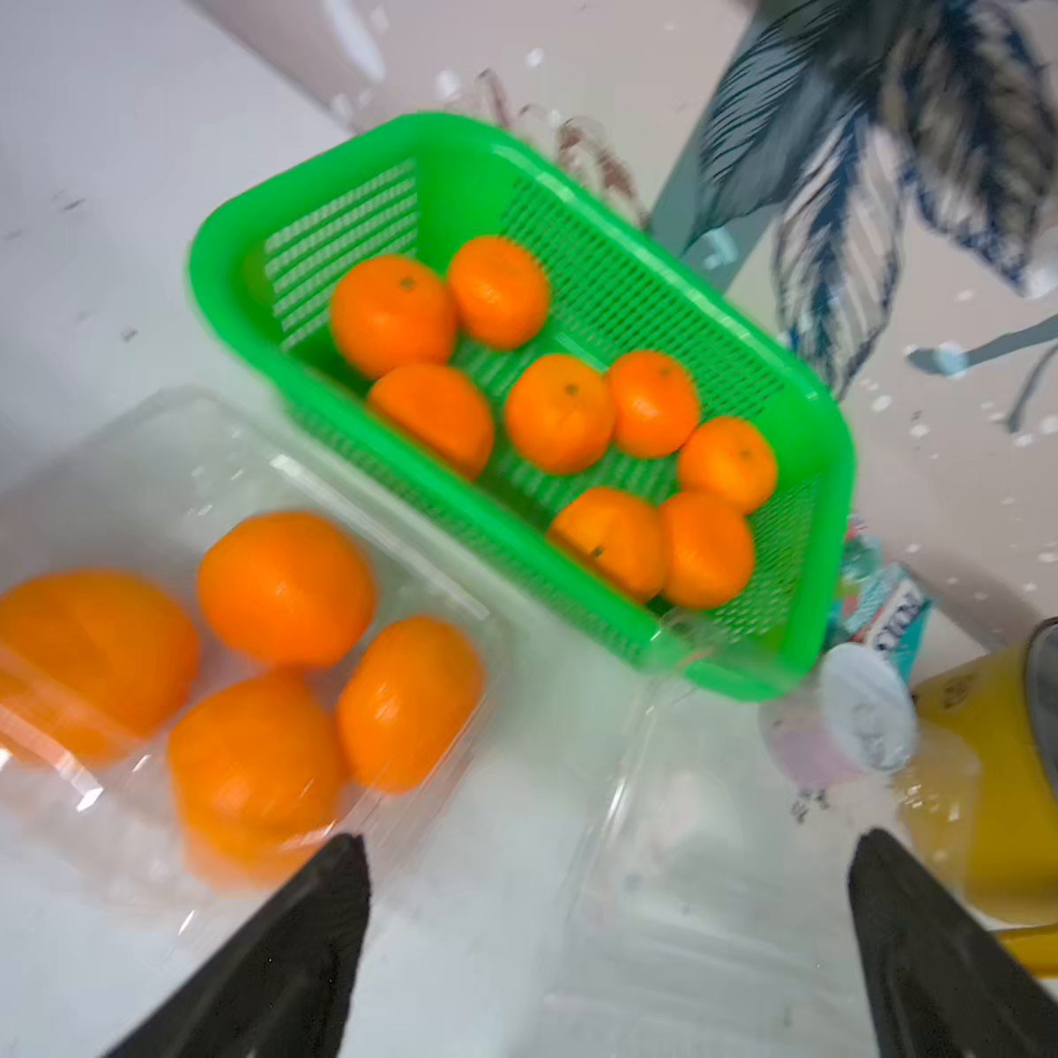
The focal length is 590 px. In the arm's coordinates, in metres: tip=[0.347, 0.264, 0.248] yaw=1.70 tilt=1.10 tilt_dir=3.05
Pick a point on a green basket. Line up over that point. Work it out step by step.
Green basket: pixel (435, 182)
Going straight down, the gripper lands at: (411, 913)
Gap right in the image ~ -0.073 m (measured parallel to the ground, though from here the point appears right of the landing spot)
Gap up in the image ~ 0.398 m
Image right, in the arm's axes = (cos(yaw), sin(yaw)) = (cos(1.70), sin(1.70)) = (-0.129, 0.992)
Image up, in the arm's axes = (-sin(yaw), cos(yaw)) = (-0.992, -0.129)
Move = gap right * image right + gap up * image up = -0.073 * (-0.129, 0.992) + 0.398 * (-0.992, -0.129) = (-0.385, -0.124) m
New position = tip + move = (0.347, 0.264) + (-0.385, -0.124) = (-0.038, 0.140) m
Length of the move = sqrt((-0.385)**2 + (-0.124)**2) = 0.404 m
Lined up to begin with (within 0.02 m)? 0.404 >= 0.02, so no
